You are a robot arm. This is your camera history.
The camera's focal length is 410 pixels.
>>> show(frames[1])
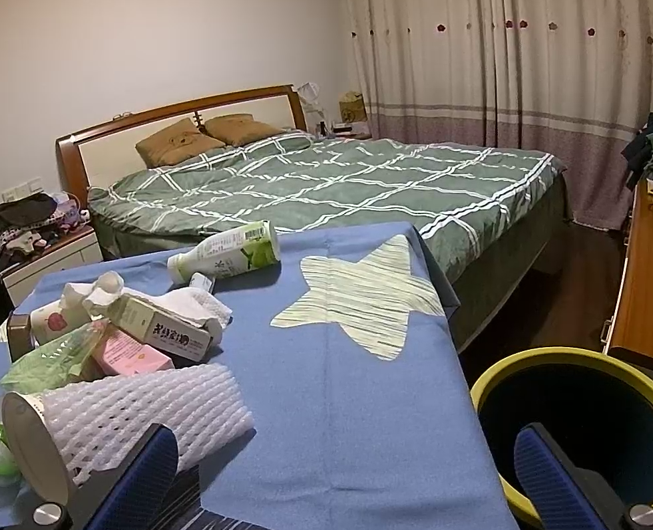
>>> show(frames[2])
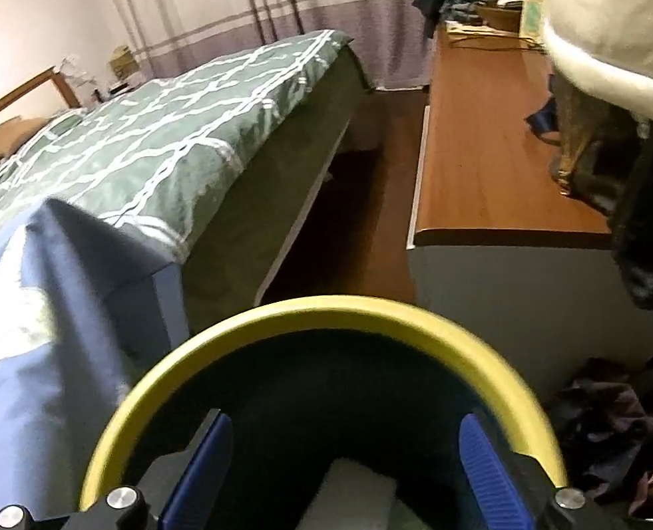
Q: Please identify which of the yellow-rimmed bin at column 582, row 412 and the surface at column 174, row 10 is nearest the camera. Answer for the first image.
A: the yellow-rimmed bin at column 582, row 412
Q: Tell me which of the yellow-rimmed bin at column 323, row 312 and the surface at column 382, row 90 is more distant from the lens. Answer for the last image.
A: the surface at column 382, row 90
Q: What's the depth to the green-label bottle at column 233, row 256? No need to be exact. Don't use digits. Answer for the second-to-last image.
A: five hundred twenty-three millimetres
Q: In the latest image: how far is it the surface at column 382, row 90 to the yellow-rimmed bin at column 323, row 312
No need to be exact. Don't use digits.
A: two thousand seven hundred fifty-five millimetres
